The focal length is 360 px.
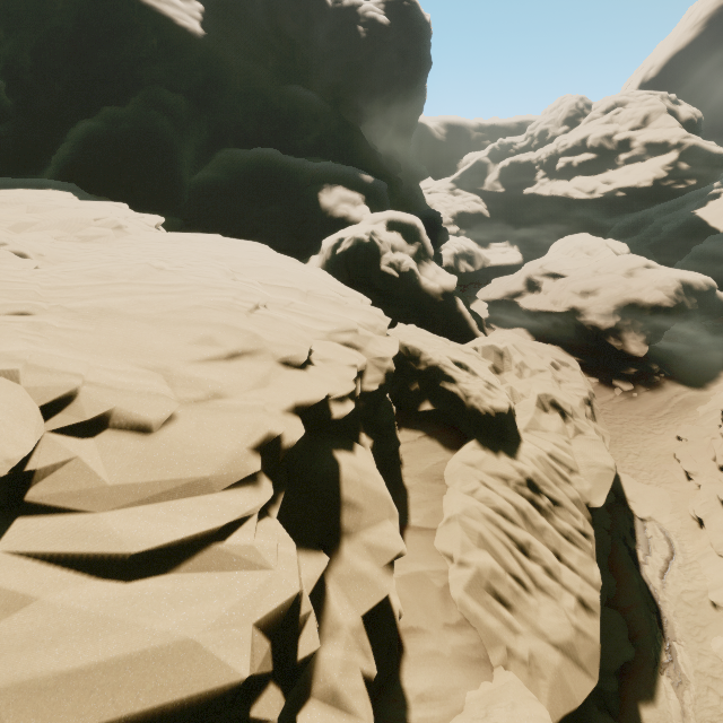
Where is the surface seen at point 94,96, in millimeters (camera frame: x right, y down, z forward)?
(-20197, -20026, 27328)

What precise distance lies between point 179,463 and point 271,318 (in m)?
4.69

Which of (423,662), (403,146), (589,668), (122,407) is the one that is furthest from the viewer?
(403,146)

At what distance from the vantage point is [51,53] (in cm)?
2562

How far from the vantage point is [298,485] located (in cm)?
708

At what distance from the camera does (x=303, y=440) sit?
7.86 m

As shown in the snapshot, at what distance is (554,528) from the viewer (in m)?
11.7

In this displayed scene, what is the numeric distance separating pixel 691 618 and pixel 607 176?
4703cm

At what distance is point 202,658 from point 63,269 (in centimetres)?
952

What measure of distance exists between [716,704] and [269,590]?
583 inches

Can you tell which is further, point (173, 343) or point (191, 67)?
point (191, 67)

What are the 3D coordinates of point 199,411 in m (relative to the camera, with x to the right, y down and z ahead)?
(-2.68, 0.83, 5.98)

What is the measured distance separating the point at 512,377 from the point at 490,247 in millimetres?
43100

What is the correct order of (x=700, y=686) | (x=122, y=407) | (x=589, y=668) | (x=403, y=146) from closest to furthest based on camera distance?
(x=122, y=407) → (x=589, y=668) → (x=700, y=686) → (x=403, y=146)

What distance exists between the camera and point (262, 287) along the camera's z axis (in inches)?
446

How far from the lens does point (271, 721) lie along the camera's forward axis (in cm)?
390

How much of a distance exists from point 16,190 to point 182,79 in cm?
1963

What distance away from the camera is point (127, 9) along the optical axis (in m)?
26.5

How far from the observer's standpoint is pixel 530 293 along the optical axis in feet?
108

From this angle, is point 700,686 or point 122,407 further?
point 700,686

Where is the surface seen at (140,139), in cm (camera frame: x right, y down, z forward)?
(-1540, -1548, 2520)

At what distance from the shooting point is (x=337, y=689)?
18.3ft

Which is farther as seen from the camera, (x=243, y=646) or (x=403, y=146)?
(x=403, y=146)
